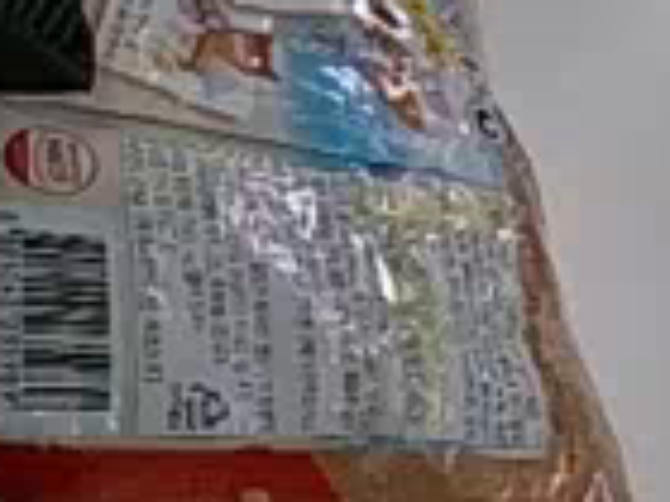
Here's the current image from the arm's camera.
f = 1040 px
distance from the bag seen at (270, 270) to point (69, 64)?
Answer:
~5 centimeters.
How far off is the bag seen at (270, 270) from whoever took this picture?
Answer:
~20 centimeters.
how far away is point (217, 31) from the camera in this shot
Answer:
~22 centimeters.
Work out how far point (88, 485) is from the camera's viewpoint.
Answer:
~18 centimeters.
What's the distance to point (136, 327) from the camera position?
Answer:
~18 centimeters.
Please give distance of point (88, 485) from point (160, 313).
Answer:
~3 centimeters.
